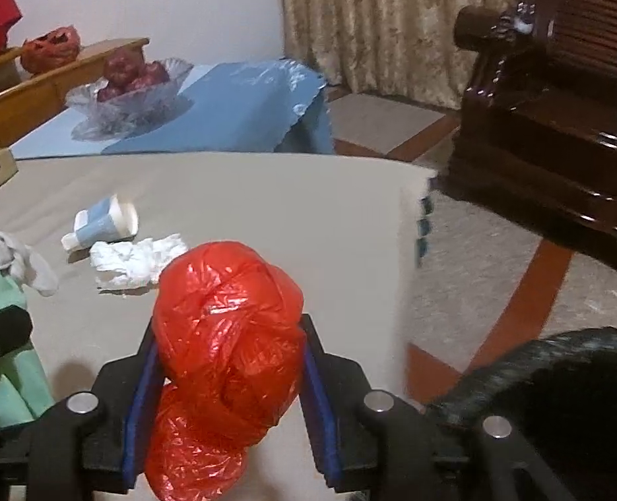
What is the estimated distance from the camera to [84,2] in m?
1.37

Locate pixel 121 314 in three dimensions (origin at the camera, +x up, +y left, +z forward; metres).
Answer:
(-0.060, 0.164, 0.332)

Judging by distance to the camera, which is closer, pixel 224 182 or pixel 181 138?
pixel 224 182

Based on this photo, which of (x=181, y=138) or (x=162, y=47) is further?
(x=162, y=47)

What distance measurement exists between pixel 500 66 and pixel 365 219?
1.01m

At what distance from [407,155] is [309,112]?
0.72m

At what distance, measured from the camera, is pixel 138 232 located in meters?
0.43

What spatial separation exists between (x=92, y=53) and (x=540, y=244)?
67.96 inches

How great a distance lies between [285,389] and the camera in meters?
0.10

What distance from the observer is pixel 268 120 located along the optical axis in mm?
810

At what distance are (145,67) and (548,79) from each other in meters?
1.49

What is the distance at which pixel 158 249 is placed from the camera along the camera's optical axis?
35.8 cm

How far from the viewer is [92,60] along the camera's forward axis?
1.24m

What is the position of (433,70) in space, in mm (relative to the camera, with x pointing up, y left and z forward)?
(942, -712, 1979)

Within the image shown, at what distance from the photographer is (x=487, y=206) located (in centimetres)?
130.5

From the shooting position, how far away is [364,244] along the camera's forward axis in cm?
39.7

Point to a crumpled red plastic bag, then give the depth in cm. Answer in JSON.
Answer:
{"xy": [229, 332], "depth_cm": 9.6}

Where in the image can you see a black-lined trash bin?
(612,445)

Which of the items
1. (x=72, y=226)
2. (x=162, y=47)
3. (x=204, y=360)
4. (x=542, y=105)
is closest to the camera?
(x=204, y=360)
